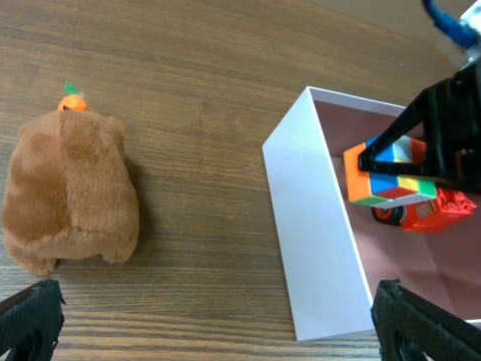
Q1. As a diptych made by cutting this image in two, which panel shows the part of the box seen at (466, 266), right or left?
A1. right

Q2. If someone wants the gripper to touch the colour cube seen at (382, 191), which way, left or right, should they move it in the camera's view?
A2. right

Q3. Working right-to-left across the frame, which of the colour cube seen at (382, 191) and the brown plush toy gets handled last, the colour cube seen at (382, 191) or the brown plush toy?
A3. the brown plush toy

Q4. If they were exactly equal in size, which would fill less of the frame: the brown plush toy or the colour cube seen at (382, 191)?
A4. the colour cube

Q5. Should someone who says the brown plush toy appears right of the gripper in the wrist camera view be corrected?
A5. yes

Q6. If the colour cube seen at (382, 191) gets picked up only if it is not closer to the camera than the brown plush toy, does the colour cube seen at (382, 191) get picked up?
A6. yes

